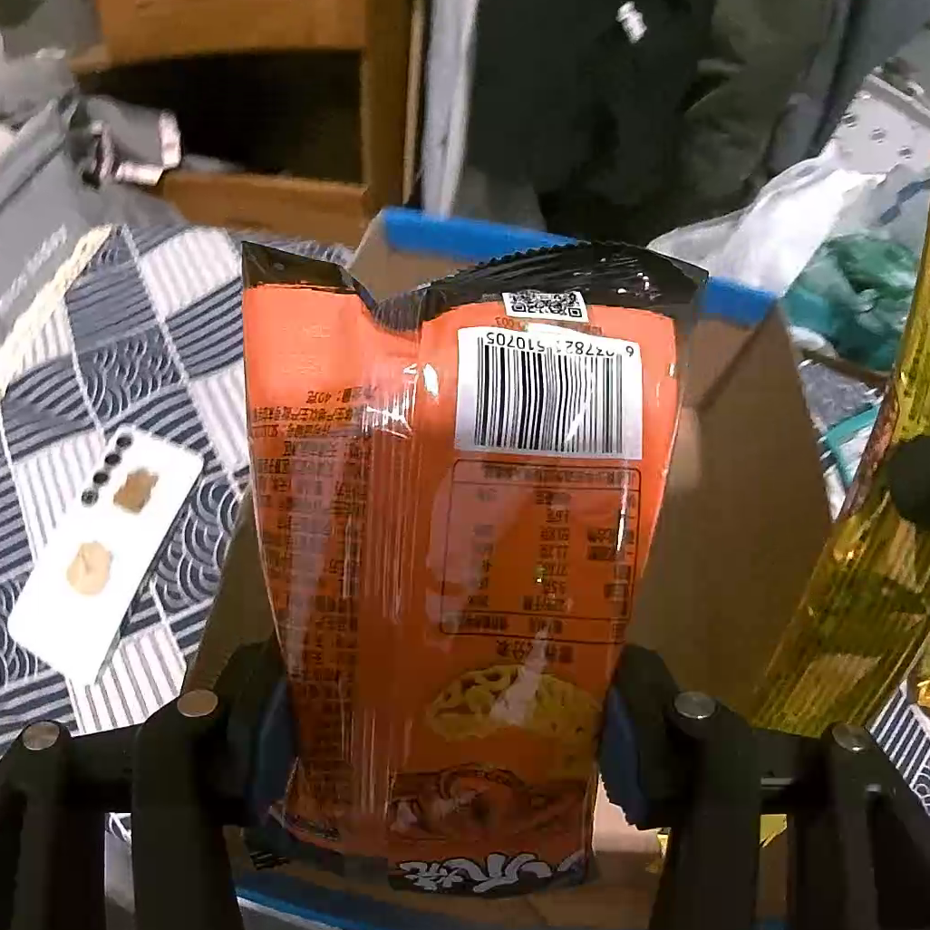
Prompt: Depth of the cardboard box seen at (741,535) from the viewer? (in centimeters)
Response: About 26.0 centimeters.

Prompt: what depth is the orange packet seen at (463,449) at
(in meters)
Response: About 0.090 meters.

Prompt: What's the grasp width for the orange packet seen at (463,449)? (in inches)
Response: About 2.6 inches.

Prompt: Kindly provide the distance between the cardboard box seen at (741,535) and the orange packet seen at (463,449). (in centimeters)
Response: About 23.4 centimeters.

